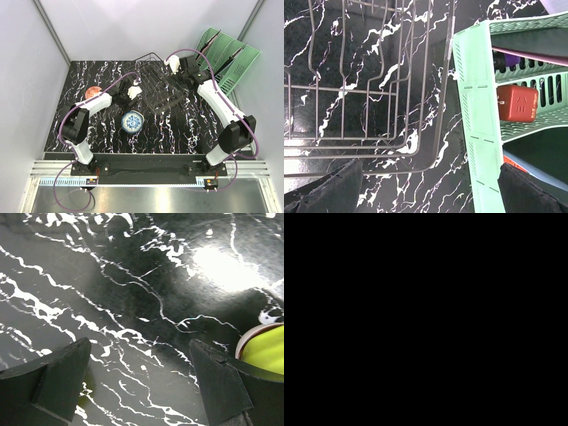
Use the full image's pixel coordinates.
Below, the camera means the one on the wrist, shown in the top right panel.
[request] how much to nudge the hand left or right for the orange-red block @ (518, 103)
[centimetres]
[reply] Right: 13.9 cm
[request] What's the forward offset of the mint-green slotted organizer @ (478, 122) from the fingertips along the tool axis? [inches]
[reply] ~6.9 in
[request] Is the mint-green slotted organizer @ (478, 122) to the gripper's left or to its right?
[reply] Right
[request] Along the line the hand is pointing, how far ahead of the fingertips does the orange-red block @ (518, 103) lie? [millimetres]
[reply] ~199 mm
